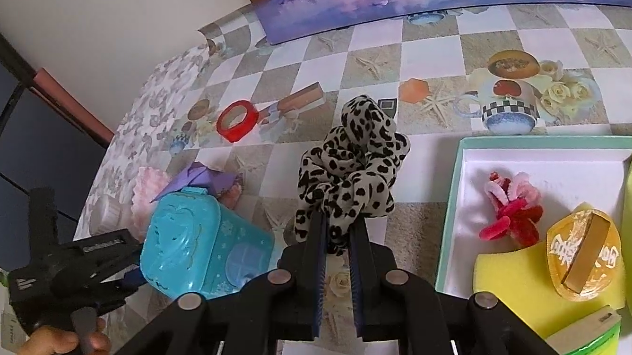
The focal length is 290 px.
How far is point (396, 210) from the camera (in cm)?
21.6
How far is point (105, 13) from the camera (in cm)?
55.7
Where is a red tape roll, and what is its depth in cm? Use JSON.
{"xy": [236, 120], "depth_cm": 34.7}
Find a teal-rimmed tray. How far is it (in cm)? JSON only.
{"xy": [540, 142], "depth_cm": 16.6}
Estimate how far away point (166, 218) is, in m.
0.19
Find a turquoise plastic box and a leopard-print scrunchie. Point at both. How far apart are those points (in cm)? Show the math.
Turquoise plastic box: pixel (200, 250), depth ≈ 16.8 cm
Leopard-print scrunchie: pixel (351, 169), depth ≈ 13.8 cm
Offset in the image plane ≈ 11.2 cm
Depth offset = 16.8 - 13.8 = 3.0 cm
Total distance = sqrt(offset in the image plane^2 + depth offset^2) = sqrt(11.2^2 + 3.0^2) = 11.6 cm
